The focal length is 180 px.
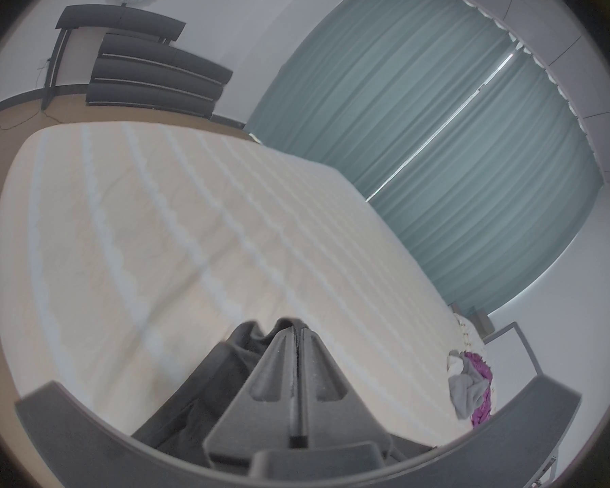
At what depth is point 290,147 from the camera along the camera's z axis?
171.3 centimetres

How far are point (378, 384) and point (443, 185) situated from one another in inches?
60.03

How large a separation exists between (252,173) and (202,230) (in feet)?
0.744

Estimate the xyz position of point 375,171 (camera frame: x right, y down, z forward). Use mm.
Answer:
(604, -621, 1393)

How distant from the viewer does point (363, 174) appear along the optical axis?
1.445 m

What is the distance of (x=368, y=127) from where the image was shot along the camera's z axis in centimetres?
130.7

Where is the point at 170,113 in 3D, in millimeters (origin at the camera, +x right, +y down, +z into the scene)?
(-1226, -1207, 1125)

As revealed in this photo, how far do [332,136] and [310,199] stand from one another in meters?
1.335

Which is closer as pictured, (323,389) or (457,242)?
(323,389)

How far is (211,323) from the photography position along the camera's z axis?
0.144 m

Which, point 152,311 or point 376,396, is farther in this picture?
point 376,396

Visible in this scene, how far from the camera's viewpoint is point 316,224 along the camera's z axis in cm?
41.7

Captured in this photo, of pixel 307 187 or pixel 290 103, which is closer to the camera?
pixel 307 187

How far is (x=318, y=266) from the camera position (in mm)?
314

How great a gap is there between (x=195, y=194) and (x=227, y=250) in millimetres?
105

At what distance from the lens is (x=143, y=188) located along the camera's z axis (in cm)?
16.9

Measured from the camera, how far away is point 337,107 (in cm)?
136.8

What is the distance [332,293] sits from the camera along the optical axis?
0.293m

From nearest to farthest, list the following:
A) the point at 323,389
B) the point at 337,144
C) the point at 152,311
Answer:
the point at 323,389, the point at 152,311, the point at 337,144

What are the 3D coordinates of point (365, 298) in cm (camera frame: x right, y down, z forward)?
(12.8, 11.4, 35.4)

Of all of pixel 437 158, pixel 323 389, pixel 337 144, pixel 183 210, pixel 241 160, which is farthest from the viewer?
pixel 337 144

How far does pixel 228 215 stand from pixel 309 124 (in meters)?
1.733

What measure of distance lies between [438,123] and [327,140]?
977 mm
